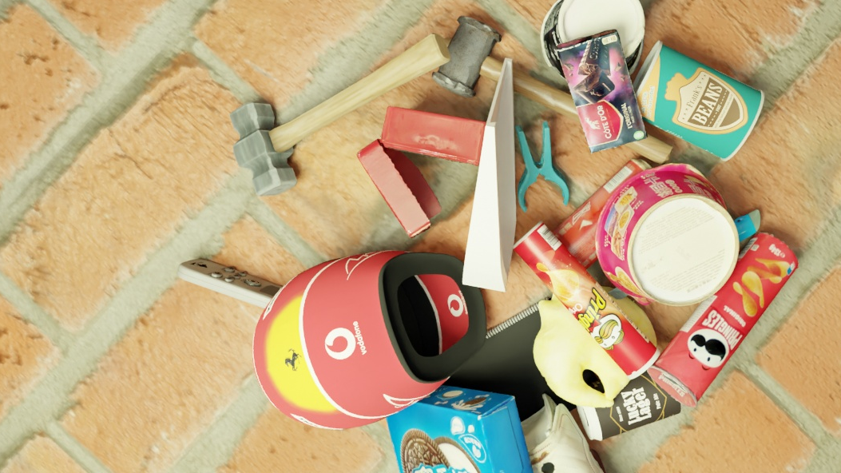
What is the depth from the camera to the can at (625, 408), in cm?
95.1
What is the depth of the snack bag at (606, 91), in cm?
88.2
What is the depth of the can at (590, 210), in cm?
95.4
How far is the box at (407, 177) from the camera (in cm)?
91.1
